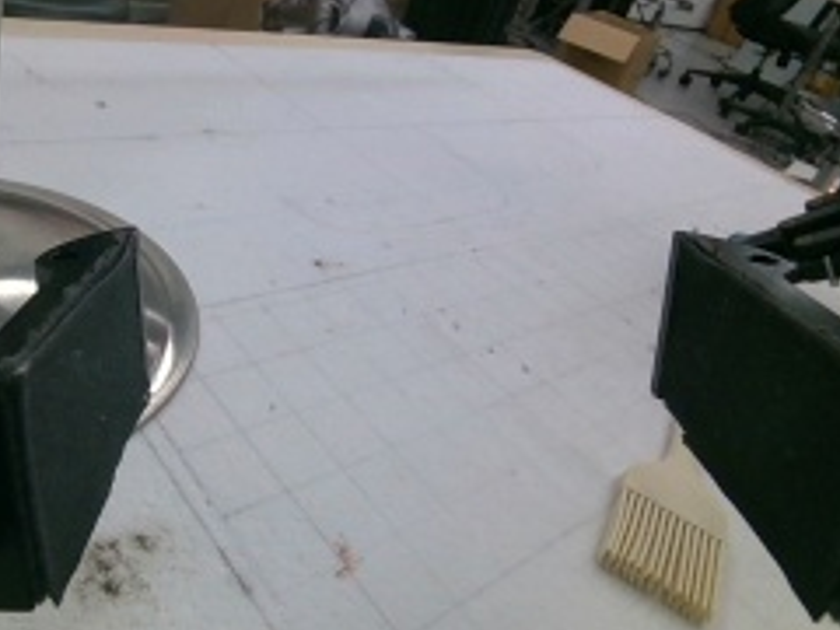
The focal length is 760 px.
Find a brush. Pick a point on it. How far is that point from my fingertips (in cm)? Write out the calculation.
Where the fingertips would meet: pixel (394, 290), depth ≈ 11.4 cm
Brush: pixel (666, 530), depth ≈ 22.9 cm
Forward = object depth − fingertip depth = 22.9 − 11.4 = 11.5 cm
Right of the fingertips ≈ 9.3 cm
Down from the fingertips ≈ 8.0 cm
Total distance = √(forward² + right² + down²) = √(11.5² + 9.3² + 8.0²) = 16.8 cm
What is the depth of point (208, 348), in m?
0.247
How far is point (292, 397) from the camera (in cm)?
23.7
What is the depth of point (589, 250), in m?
0.391
